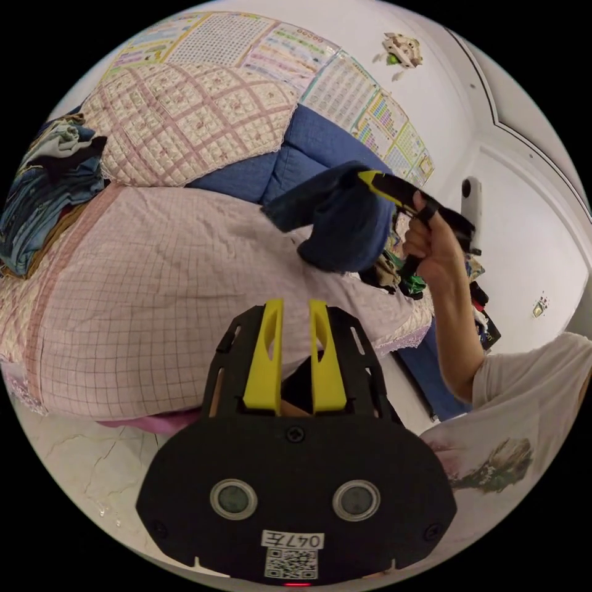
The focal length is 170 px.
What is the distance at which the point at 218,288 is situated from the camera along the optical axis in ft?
1.04

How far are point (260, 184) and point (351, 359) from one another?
846 mm

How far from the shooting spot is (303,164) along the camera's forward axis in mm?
682

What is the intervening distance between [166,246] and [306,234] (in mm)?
555

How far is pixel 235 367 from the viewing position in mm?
74

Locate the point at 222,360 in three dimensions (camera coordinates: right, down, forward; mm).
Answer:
(-37, 28, 77)

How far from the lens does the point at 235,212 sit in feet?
1.85

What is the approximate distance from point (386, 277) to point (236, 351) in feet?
2.32

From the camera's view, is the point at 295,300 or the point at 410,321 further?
the point at 410,321

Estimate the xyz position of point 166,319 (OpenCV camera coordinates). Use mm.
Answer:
(-208, 27, 224)

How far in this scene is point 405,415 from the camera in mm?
1076

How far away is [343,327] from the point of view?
9.8 cm

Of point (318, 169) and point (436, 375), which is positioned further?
point (436, 375)

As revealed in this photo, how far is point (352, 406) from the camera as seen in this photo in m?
0.06

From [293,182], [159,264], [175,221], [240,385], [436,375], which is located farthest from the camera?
[436,375]

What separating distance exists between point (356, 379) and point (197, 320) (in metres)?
0.27

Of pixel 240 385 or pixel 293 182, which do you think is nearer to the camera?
pixel 240 385

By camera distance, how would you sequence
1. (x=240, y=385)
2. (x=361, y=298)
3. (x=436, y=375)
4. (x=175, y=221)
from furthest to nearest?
1. (x=436, y=375)
2. (x=361, y=298)
3. (x=175, y=221)
4. (x=240, y=385)

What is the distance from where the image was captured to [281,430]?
48 mm

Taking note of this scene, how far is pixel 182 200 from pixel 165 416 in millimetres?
635

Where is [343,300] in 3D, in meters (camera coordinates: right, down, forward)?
(0.130, -0.008, 0.504)

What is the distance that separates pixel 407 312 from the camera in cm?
72.2

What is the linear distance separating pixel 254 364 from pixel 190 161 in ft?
2.46
